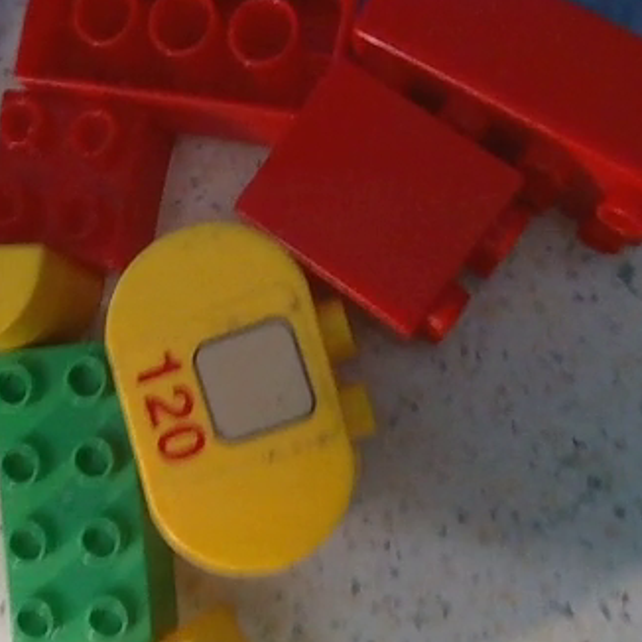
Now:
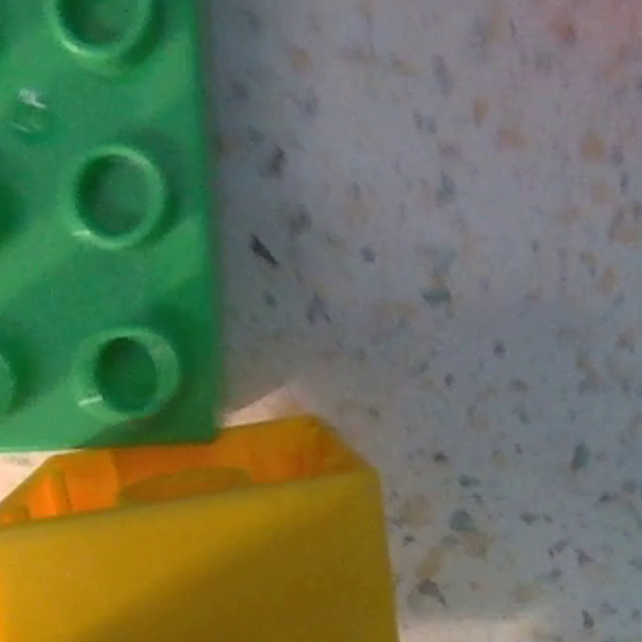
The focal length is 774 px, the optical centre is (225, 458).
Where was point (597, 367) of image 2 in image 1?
[354, 537]
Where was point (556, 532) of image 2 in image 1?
[351, 631]
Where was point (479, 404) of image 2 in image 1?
[294, 564]
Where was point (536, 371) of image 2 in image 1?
[321, 543]
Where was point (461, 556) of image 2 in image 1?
out of view
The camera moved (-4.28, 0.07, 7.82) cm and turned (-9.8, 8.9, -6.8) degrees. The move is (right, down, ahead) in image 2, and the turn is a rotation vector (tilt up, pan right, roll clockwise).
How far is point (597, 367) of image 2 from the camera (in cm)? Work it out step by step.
Same point in image 1: (354, 537)
Lens distortion: small
Without the rotation = (354, 537) rotated by (9.8, -8.9, 6.8) degrees = (230, 412)
Disparity in x = 230 − 597 = -367 px
Pixels from centre = 230 − 225 = 5 px
Depth = (focal length × move right − pixels from centre × move ahead) / disparity = (774 × (-4.28) − 5 × 7.82) / (-367) = (-3312.72 − 39.1) / (-367) = -3351.82 / (-367) = 9.1 cm
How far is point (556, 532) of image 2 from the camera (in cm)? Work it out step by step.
Same point in image 1: (351, 631)
Lens distortion: small
Without the rotation = (351, 631) rotated by (9.8, -8.9, 6.8) degrees = (215, 501)
Disparity in x = 215 − 556 = -341 px
Pixels from centre = 215 − 225 = -10 px
Depth = (focal length × move right − pixels from centre × move ahead) / disparity = (774 × (-4.28) − (-10) × 7.82) / (-341) = (-3312.72 − (-78.2)) / (-341) = -3234.52 / (-341) = 9.5 cm
